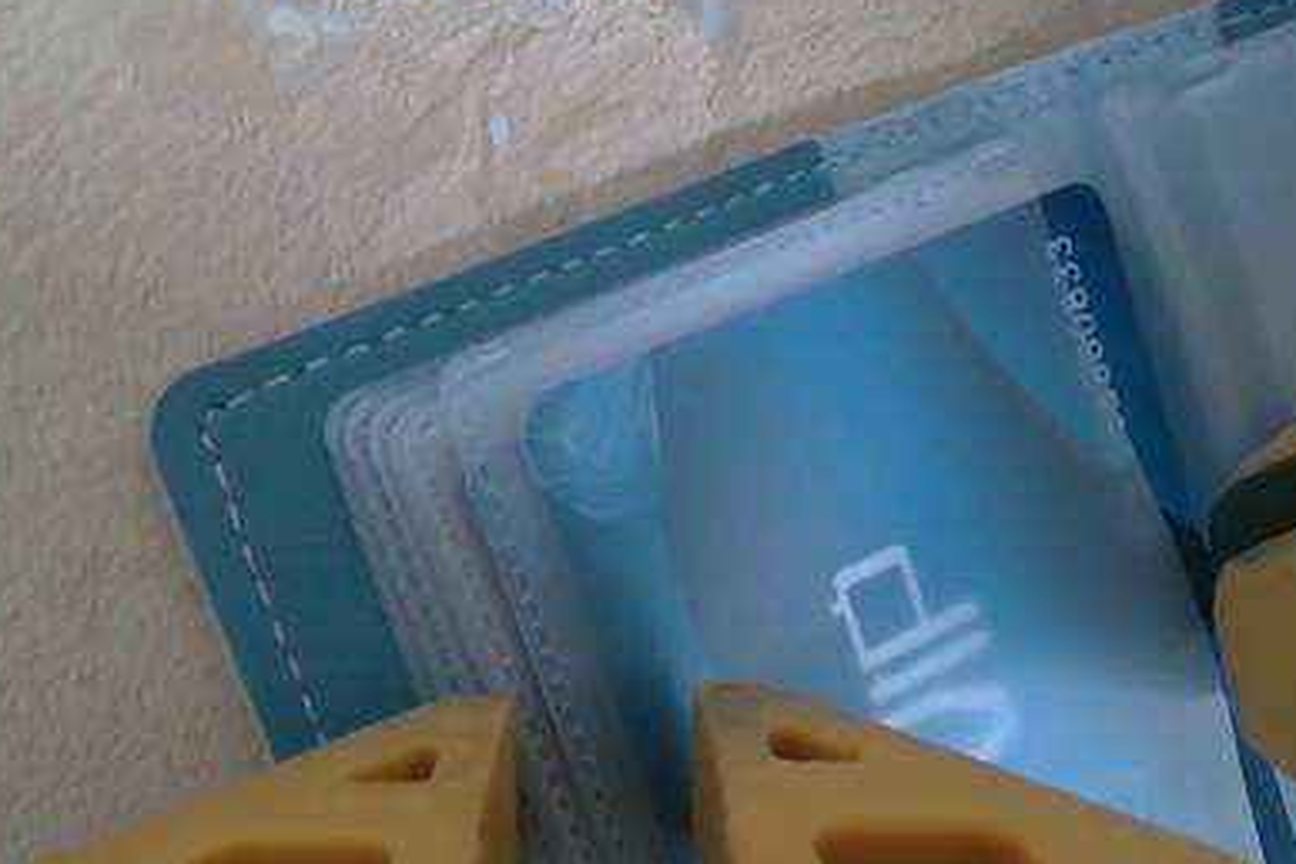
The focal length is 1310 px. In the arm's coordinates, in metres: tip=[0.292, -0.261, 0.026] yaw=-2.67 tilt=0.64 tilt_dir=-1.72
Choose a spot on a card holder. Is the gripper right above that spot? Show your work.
Card holder: pixel (249, 483)
Going straight down, the gripper lands at: (576, 733)
Gap right in the image ≈ -0.023 m
Gap up in the image ≈ 0.019 m
Image right, in the arm's axes = (cos(yaw), sin(yaw)) = (cos(-2.67), sin(-2.67)) = (-0.891, -0.454)
Image up, in the arm's axes = (-sin(yaw), cos(yaw)) = (0.454, -0.891)
Move = gap right × image right + gap up × image up = -0.023 × (-0.891, -0.454) + 0.019 × (0.454, -0.891) = (0.029, -0.006) m
Target = tip + move = (0.292, -0.261) + (0.029, -0.006) = (0.321, -0.267) m
Distance to move = √(0.029² + (-0.006)²) = 0.030 m
Lined up (within 0.02 m)? 0.030 ≥ 0.02, so no
